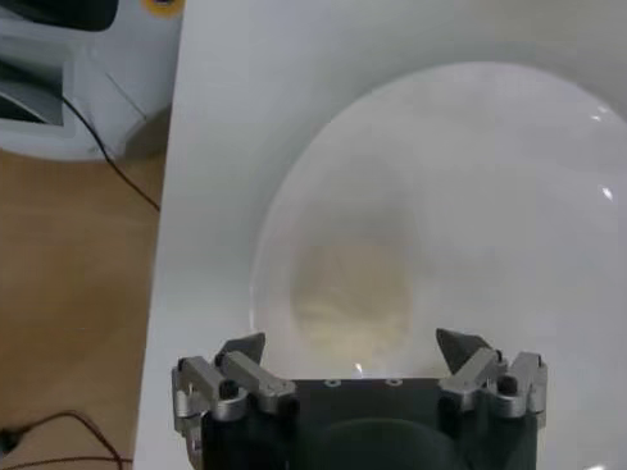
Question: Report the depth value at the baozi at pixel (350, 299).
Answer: 29.4 centimetres

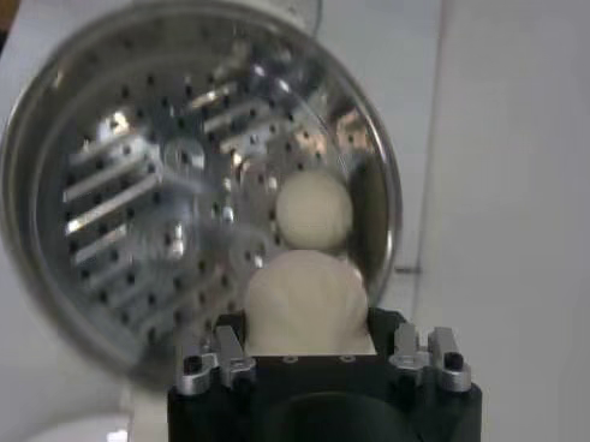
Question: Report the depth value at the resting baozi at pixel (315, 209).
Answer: 35.8 centimetres

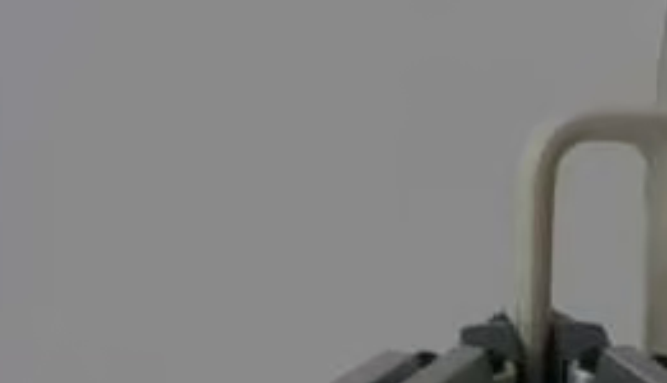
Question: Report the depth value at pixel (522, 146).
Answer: 53.2 centimetres

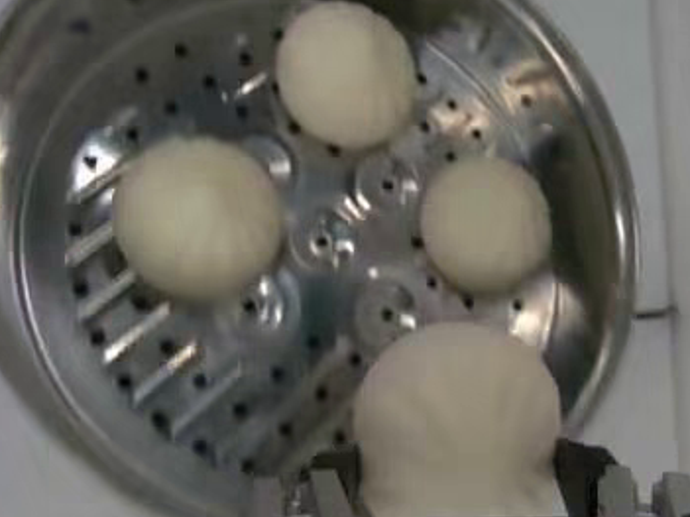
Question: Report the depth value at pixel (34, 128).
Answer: 32.0 centimetres

